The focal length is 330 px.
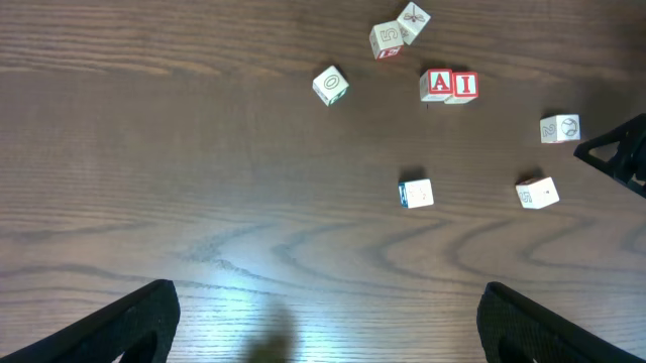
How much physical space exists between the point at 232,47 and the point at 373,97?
184mm

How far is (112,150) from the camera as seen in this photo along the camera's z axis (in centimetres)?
38.9

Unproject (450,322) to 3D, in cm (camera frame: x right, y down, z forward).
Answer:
(15.6, 17.5, 40.7)

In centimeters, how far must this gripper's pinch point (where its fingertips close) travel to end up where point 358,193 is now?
31.3

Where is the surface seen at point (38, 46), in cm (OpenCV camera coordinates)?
(-34.2, -16.2, 38.8)

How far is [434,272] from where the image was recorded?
407 mm

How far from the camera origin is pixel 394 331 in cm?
40.3

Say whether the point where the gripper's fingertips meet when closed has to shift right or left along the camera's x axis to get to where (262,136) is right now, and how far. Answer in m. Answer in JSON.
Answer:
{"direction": "left", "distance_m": 0.075}

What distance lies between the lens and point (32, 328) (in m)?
0.379

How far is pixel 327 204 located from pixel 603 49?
0.416m

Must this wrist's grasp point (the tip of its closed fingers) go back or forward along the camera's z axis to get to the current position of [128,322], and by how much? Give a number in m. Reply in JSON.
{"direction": "back", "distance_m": 0.022}

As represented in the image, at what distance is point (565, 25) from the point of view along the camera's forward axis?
1.396ft

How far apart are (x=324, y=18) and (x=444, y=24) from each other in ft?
0.505

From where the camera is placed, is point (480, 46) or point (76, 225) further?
point (480, 46)

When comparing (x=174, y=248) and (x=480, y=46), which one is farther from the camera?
(x=480, y=46)

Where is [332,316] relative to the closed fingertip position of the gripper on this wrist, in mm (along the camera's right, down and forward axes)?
(10, 130, 304)

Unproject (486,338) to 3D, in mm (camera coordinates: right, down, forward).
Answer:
(45, 44, 92)

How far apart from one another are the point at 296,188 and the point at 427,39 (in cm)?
25.1

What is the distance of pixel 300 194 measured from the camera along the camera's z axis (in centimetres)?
40.0

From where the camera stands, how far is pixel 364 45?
16.14 inches

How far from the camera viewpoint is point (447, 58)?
415mm

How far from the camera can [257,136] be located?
39.9 centimetres

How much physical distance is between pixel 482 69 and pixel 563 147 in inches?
5.78

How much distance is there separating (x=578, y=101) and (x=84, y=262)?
650 mm
